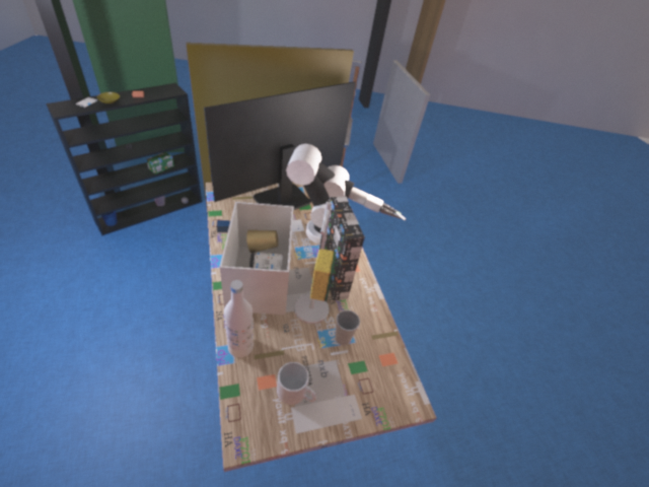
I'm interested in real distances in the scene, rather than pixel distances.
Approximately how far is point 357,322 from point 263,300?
30.6 cm

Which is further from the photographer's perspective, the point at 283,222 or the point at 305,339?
the point at 283,222

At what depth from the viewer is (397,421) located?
41.77 inches

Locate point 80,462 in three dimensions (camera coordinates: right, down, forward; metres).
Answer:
(-0.943, 0.845, 1.464)

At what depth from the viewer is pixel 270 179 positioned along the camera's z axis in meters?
1.557

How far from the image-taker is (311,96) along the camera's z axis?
141.3 centimetres

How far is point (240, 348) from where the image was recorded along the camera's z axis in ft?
3.619

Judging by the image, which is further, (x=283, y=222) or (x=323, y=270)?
(x=283, y=222)

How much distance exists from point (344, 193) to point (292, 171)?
0.693ft

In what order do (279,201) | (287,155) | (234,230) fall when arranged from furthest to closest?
(279,201) → (287,155) → (234,230)

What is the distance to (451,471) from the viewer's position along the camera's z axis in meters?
1.601

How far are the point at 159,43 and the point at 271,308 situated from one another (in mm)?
2109

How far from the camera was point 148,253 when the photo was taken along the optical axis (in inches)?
88.09

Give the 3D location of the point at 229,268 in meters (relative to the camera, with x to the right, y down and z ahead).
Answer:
(-0.274, 0.072, 1.096)

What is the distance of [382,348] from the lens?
48.01 inches

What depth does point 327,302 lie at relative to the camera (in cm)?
130.5

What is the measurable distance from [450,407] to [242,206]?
135.4 centimetres
